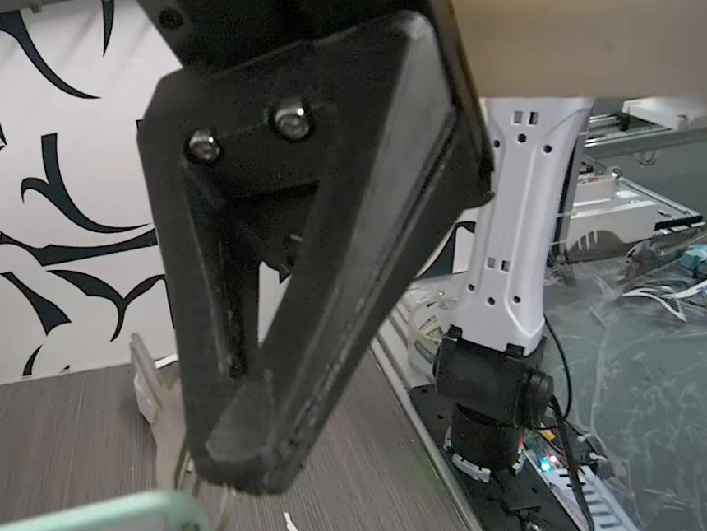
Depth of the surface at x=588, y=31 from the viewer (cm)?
12.2
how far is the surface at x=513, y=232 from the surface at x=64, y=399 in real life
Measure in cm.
53.8
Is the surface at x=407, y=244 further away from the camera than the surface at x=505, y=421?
No.
